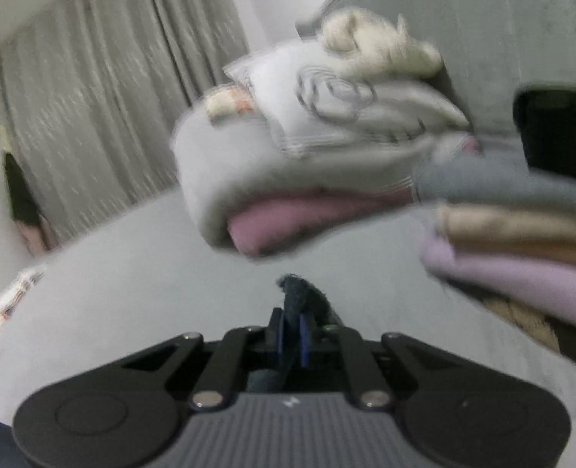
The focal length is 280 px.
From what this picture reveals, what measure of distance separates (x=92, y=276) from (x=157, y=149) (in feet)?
5.681

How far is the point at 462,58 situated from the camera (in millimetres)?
430

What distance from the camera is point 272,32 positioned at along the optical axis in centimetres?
188.7

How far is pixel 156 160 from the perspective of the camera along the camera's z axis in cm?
212.8

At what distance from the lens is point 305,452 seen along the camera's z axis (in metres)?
0.038

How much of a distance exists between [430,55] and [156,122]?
214.9 centimetres

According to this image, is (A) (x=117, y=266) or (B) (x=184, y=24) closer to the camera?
(A) (x=117, y=266)

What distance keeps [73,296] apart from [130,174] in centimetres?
181.8

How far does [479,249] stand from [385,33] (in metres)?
0.477

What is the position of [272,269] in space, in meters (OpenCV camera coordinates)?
(-0.022, 0.052, 0.412)

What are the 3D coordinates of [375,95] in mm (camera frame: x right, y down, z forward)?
(149, -240, 433)

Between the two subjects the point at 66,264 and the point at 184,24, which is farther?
the point at 184,24

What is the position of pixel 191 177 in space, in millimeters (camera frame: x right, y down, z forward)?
(-191, -114, 534)

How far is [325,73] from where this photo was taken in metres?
0.454

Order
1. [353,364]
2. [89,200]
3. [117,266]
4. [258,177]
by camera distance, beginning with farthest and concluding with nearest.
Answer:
[89,200]
[117,266]
[258,177]
[353,364]

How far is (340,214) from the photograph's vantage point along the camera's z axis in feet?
1.470

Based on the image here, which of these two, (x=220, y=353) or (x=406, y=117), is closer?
(x=220, y=353)

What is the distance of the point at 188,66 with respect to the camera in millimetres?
1920

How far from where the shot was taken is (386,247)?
36.1 cm

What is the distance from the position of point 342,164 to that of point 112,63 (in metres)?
2.409

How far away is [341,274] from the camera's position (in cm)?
34.4

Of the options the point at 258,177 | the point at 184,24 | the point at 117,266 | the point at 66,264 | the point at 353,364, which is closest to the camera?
the point at 353,364

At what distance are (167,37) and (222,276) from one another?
2.320 m
